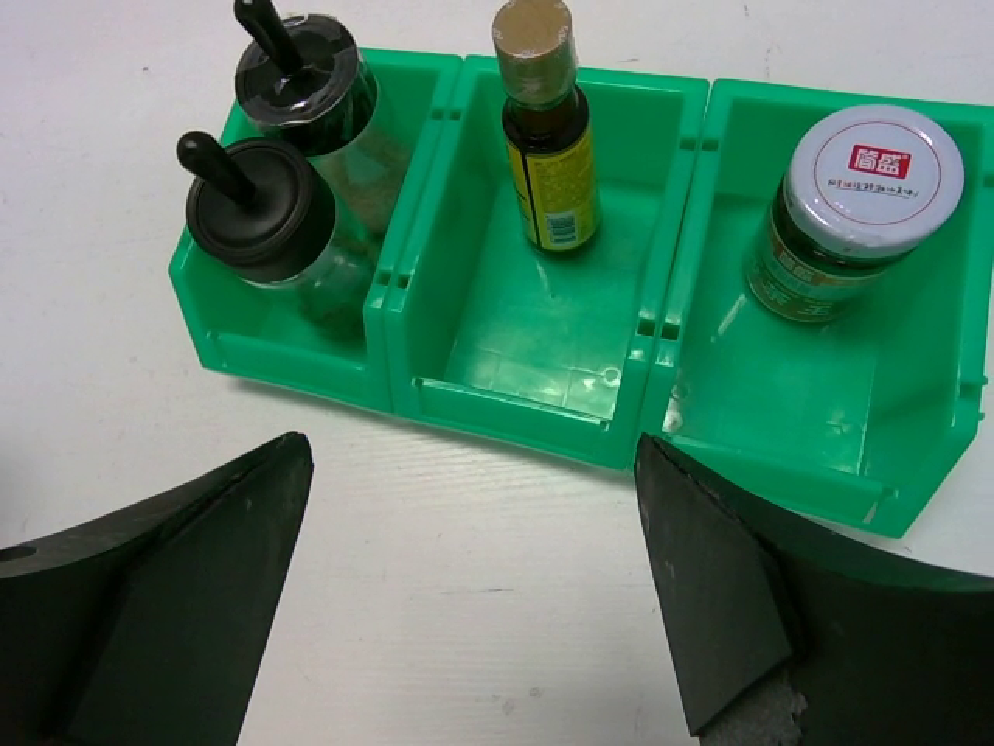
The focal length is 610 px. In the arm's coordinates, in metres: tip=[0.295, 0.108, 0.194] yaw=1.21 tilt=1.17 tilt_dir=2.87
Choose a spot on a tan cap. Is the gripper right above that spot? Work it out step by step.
Tan cap: at (533, 30)
Going straight down, the gripper lands at: (555, 505)
Gap right in the picture ≈ 0.013 m (measured in the arm's xy plane; from this camera angle, the point appears left of the landing spot)
Gap up in the picture ≈ 0.149 m
Picture right, in the arm's axes = (cos(yaw), sin(yaw)) = (cos(1.21), sin(1.21)) = (0.353, 0.936)
Picture up, in the arm's axes = (-sin(yaw), cos(yaw)) = (-0.936, 0.353)
Move = gap right × picture right + gap up × picture up = 0.013 × (0.353, 0.936) + 0.149 × (-0.936, 0.353) = (-0.135, 0.065) m
New position = tip + move = (0.295, 0.108) + (-0.135, 0.065) = (0.160, 0.173) m
Length of the move = √((-0.135)² + 0.065²) = 0.150 m
Lined up (within 0.02 m)? 0.150 ≥ 0.02, so no
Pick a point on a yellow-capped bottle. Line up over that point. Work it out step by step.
Yellow-capped bottle: at (547, 112)
Going straight down, the gripper lands at: (555, 505)
Gap right in the picture ≈ 0.014 m
Gap up in the picture ≈ 0.142 m
Picture right, in the arm's axes = (cos(yaw), sin(yaw)) = (cos(1.21), sin(1.21)) = (0.353, 0.936)
Picture up, in the arm's axes = (-sin(yaw), cos(yaw)) = (-0.936, 0.353)
Move = gap right × picture right + gap up × picture up = 0.014 × (0.353, 0.936) + 0.142 × (-0.936, 0.353) = (-0.128, 0.063) m
New position = tip + move = (0.295, 0.108) + (-0.128, 0.063) = (0.167, 0.171) m
Length of the move = √((-0.128)² + 0.063²) = 0.143 m
Lined up before moving (within 0.02 m)? 0.143 ≥ 0.02, so no
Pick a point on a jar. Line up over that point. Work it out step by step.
Jar: at (872, 185)
Going straight down, the gripper lands at: (555, 505)
Gap right in the picture ≈ 0.134 m
Gap up in the picture ≈ 0.112 m
Picture right, in the arm's axes = (cos(yaw), sin(yaw)) = (cos(1.21), sin(1.21)) = (0.353, 0.936)
Picture up, in the arm's axes = (-sin(yaw), cos(yaw)) = (-0.936, 0.353)
Move = gap right × picture right + gap up × picture up = 0.134 × (0.353, 0.936) + 0.112 × (-0.936, 0.353) = (-0.058, 0.165) m
New position = tip + move = (0.295, 0.108) + (-0.058, 0.165) = (0.237, 0.273) m
Length of the move = √((-0.058)² + 0.165²) = 0.175 m
Lined up before moving (within 0.02 m)? 0.175 ≥ 0.02, so no
